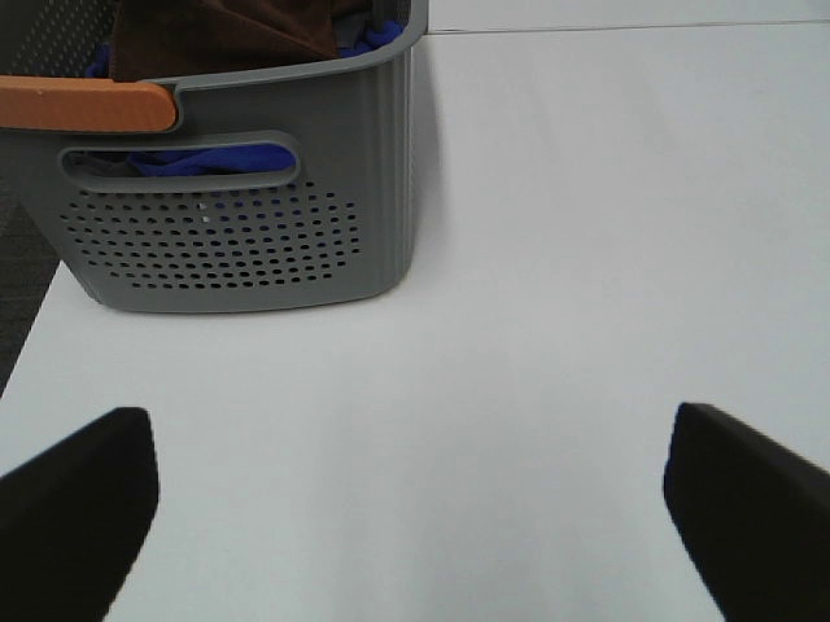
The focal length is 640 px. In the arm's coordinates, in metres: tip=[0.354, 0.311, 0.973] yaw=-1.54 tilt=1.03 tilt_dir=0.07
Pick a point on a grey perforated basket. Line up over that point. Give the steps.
Grey perforated basket: pixel (245, 240)
Going straight down, the gripper lands: below the image
Error right in the image ≈ -0.105 m
Error up in the image ≈ 0.205 m
Image right, in the arm's axes = (cos(yaw), sin(yaw)) = (cos(-1.54), sin(-1.54)) = (0.031, -1.000)
Image up, in the arm's axes = (-sin(yaw), cos(yaw)) = (1.000, 0.031)
Move = error right × image right + error up × image up = -0.105 × (0.031, -1.000) + 0.205 × (1.000, 0.031) = (0.202, 0.111) m
New position = tip + move = (0.354, 0.311) + (0.202, 0.111) = (0.556, 0.422) m
Distance to move = √(0.202² + 0.111²) = 0.230 m
Lined up already (within 0.02 m)? 0.230 ≥ 0.02, so no
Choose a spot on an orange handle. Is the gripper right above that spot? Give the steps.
Orange handle: pixel (83, 105)
Going straight down, the gripper lands: below the image
Error right in the image ≈ -0.151 m
Error up in the image ≈ 0.194 m
Image right, in the arm's axes = (cos(yaw), sin(yaw)) = (cos(-1.54), sin(-1.54)) = (0.031, -1.000)
Image up, in the arm's axes = (-sin(yaw), cos(yaw)) = (1.000, 0.031)
Move = error right × image right + error up × image up = -0.151 × (0.031, -1.000) + 0.194 × (1.000, 0.031) = (0.189, 0.157) m
New position = tip + move = (0.354, 0.311) + (0.189, 0.157) = (0.543, 0.468) m
Distance to move = √(0.189² + 0.157²) = 0.246 m
Lined up (within 0.02 m)? 0.246 ≥ 0.02, so no
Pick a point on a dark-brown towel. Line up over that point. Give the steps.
Dark-brown towel: pixel (227, 27)
Going straight down, the gripper lands: below the image
Error right in the image ≈ -0.125 m
Error up in the image ≈ 0.340 m
Image right, in the arm's axes = (cos(yaw), sin(yaw)) = (cos(-1.54), sin(-1.54)) = (0.031, -1.000)
Image up, in the arm's axes = (-sin(yaw), cos(yaw)) = (1.000, 0.031)
Move = error right × image right + error up × image up = -0.125 × (0.031, -1.000) + 0.340 × (1.000, 0.031) = (0.336, 0.136) m
New position = tip + move = (0.354, 0.311) + (0.336, 0.136) = (0.690, 0.447) m
Distance to move = √(0.336² + 0.136²) = 0.362 m
Lined up already (within 0.02 m)? 0.362 ≥ 0.02, so no
